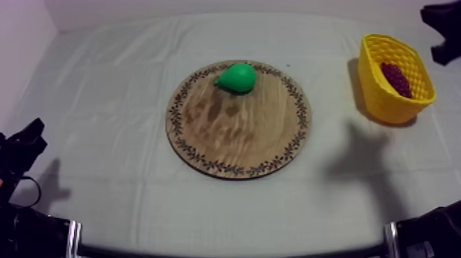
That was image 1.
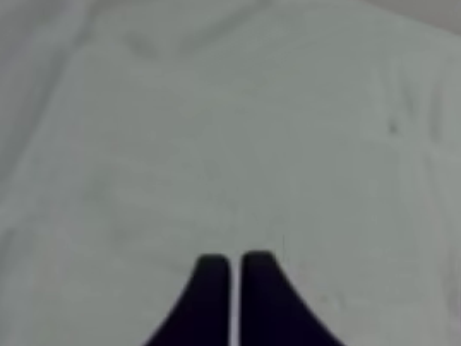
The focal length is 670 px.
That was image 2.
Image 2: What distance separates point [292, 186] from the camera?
around 42.4 centimetres

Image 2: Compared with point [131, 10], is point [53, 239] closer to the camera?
yes

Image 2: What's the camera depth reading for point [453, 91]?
around 57.1 centimetres

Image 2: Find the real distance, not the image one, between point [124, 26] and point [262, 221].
around 20.9 centimetres

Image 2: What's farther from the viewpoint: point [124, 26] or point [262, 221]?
point [124, 26]

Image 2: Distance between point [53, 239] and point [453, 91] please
around 38.7 centimetres

